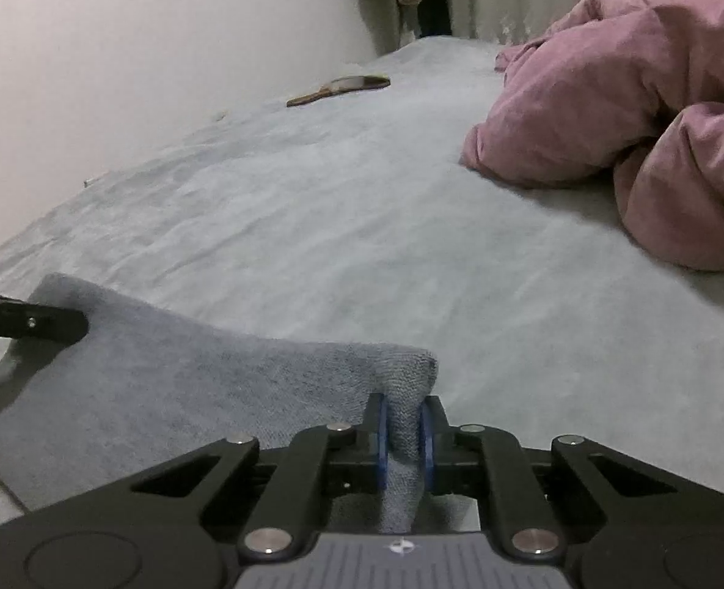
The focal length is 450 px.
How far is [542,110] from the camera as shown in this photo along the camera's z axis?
334 mm

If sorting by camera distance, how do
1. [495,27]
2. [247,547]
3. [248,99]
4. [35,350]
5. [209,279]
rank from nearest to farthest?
[247,547] < [35,350] < [209,279] < [248,99] < [495,27]

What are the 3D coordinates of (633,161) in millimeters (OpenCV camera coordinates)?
(221, -111, 316)

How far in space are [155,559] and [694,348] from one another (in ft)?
0.861

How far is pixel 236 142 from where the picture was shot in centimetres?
61.0

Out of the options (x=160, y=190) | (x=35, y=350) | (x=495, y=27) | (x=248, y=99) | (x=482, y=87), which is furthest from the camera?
(x=495, y=27)

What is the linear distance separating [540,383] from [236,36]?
5.567 ft

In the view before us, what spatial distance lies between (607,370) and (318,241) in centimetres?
23.1

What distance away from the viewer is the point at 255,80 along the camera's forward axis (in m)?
1.606

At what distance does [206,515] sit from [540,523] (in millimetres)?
51

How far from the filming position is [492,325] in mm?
249

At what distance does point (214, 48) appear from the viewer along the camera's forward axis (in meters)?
1.391

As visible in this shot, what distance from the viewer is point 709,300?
229mm

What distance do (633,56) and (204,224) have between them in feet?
1.271

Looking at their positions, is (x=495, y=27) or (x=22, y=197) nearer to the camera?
(x=22, y=197)

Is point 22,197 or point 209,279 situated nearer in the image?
point 209,279

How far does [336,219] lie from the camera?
379mm

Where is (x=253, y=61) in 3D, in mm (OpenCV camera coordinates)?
(-433, -897, 1568)

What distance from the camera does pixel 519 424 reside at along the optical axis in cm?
19.2

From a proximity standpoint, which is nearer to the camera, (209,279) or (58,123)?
(209,279)

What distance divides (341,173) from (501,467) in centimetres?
42.5

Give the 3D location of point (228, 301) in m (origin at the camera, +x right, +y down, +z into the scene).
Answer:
(-0.092, 0.005, 0.305)

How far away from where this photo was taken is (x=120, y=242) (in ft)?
1.335
